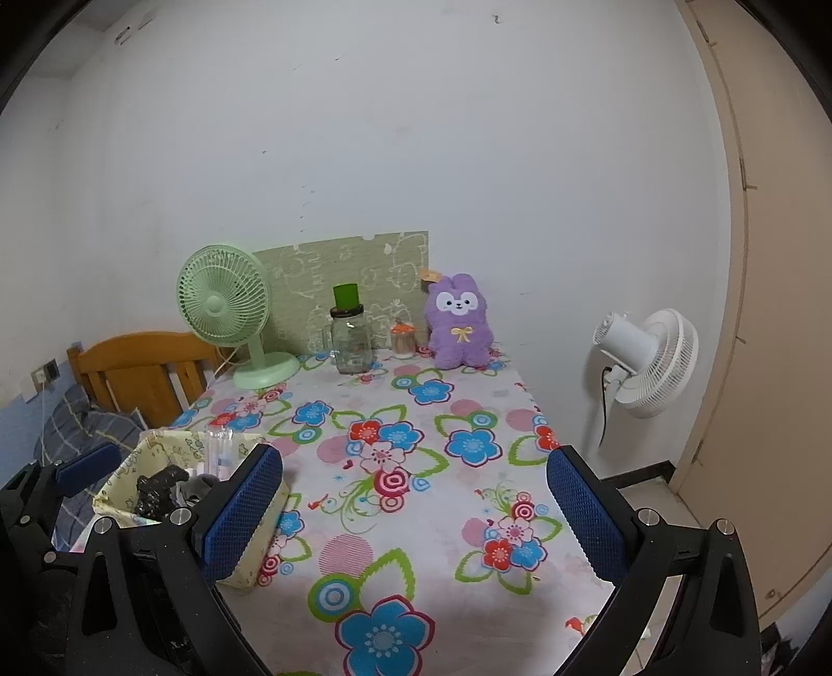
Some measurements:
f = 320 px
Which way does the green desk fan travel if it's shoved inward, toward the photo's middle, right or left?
right
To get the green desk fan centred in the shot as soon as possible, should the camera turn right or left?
left
